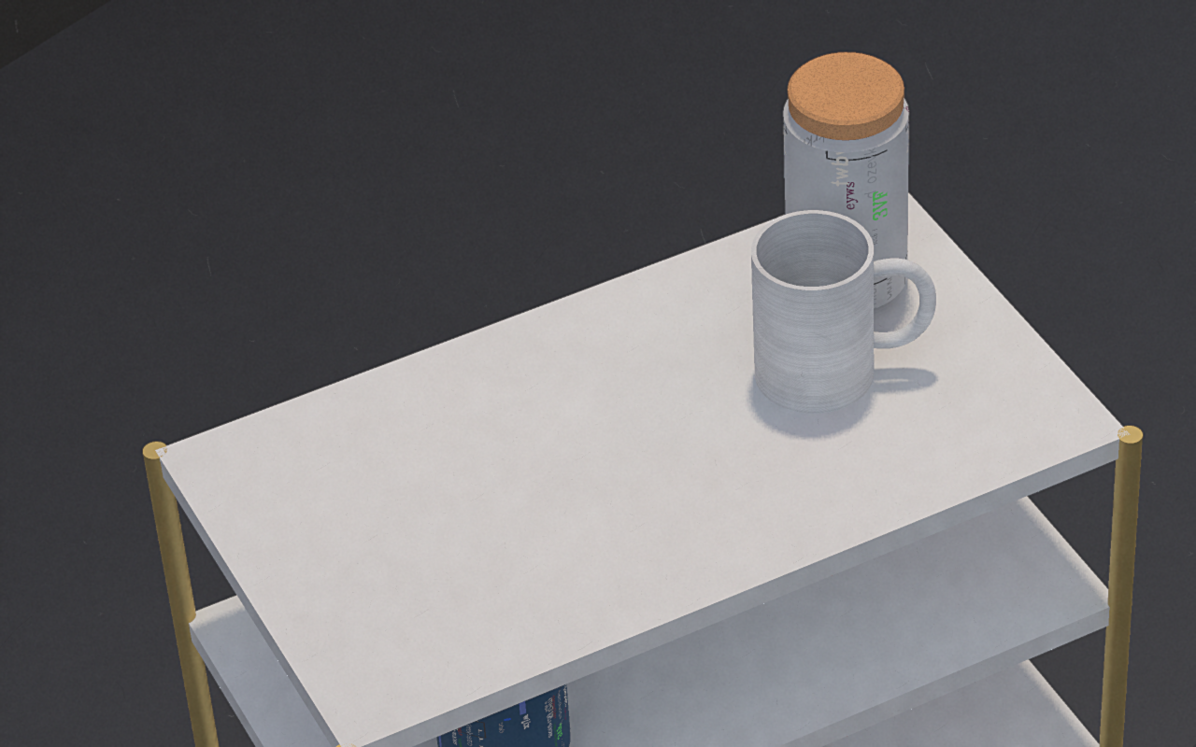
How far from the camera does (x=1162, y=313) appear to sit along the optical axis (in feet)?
9.04

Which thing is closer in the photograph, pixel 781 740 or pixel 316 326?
pixel 781 740

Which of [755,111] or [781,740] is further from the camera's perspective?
[755,111]

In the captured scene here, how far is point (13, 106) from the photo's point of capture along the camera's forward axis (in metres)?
3.00

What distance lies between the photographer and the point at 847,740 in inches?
96.33

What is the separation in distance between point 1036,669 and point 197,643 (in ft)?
1.78

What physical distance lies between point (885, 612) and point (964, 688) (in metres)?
0.16

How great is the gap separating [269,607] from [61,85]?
0.95 m

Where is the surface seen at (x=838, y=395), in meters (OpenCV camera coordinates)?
(0.141, 0.013, 2.255)

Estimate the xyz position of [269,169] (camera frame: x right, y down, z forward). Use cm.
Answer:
(-24.9, -15.5, 292.3)

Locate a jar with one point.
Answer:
[851, 151]

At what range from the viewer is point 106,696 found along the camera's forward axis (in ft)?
8.30

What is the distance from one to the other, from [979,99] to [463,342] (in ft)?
2.46

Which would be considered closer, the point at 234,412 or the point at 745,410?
the point at 745,410

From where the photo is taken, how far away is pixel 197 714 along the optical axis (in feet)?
7.91

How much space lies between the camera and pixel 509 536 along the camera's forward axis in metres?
2.20

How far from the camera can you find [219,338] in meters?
2.78

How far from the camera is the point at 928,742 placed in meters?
2.44
